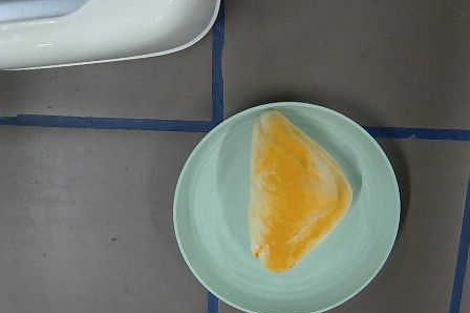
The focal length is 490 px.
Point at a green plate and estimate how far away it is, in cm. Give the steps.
Pixel: (214, 180)
Edge pixels: (173, 210), (399, 210)
Span in pixels = 399 - 173 = 226 px
Actual span: about 20.0 cm
Depth = focal length * actual span / span in pixels = 490 * 20.0 / 226 = 43.4 cm
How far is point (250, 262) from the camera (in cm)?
45.3
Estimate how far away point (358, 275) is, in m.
0.448
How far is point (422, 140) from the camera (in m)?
0.440
